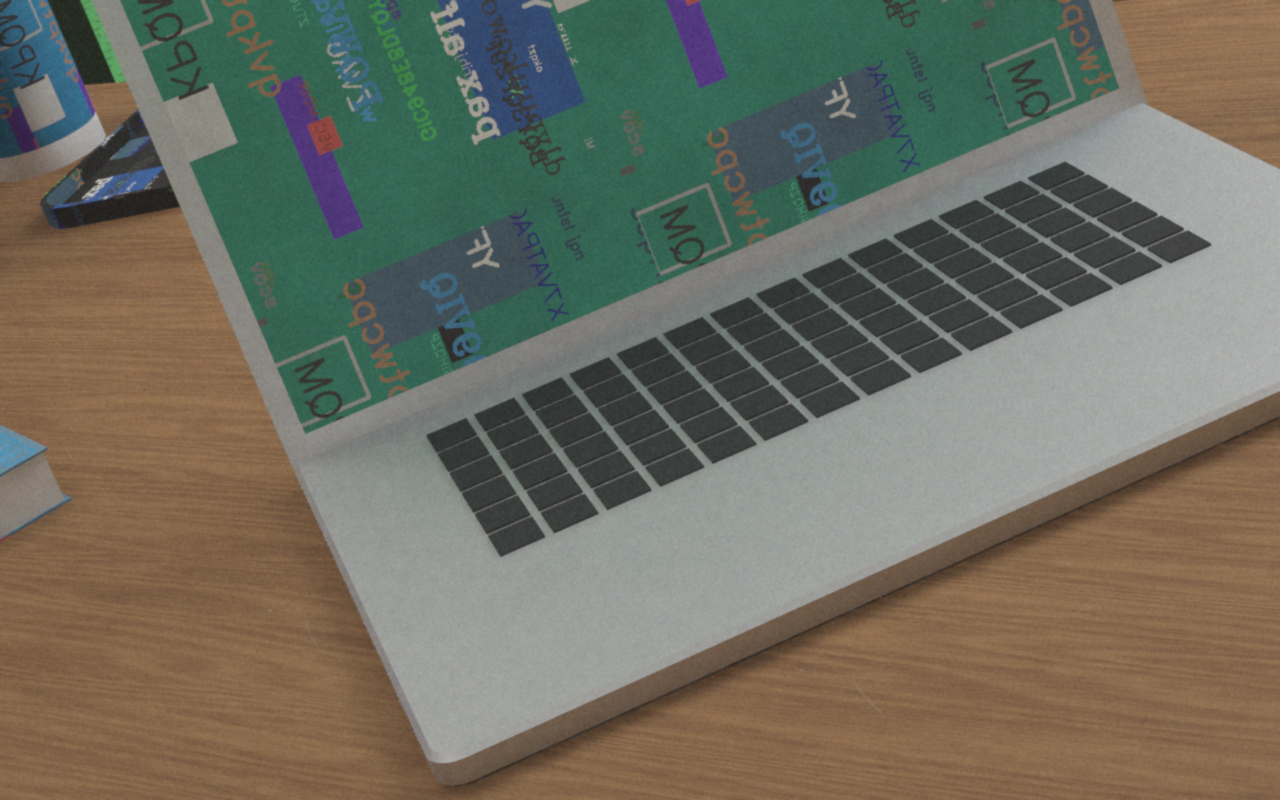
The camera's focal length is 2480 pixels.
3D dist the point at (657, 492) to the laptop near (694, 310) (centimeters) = 14
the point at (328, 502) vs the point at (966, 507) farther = point at (328, 502)
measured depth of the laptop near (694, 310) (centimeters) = 93
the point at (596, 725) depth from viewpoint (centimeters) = 72
